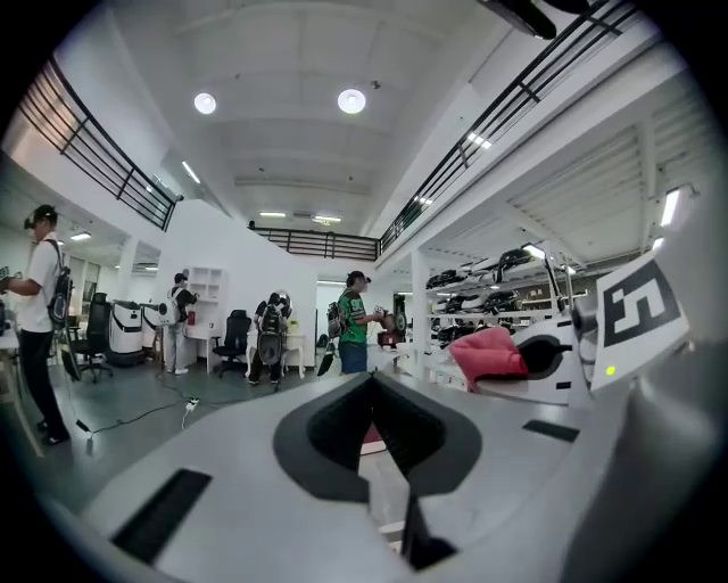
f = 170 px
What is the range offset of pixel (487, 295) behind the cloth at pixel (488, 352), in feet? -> 5.5 feet
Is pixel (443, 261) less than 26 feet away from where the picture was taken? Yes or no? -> Yes
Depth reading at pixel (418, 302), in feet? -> 9.9 feet
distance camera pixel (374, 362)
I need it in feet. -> 6.2 feet
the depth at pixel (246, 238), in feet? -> 10.1 feet
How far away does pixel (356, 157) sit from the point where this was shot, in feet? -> 15.3 feet
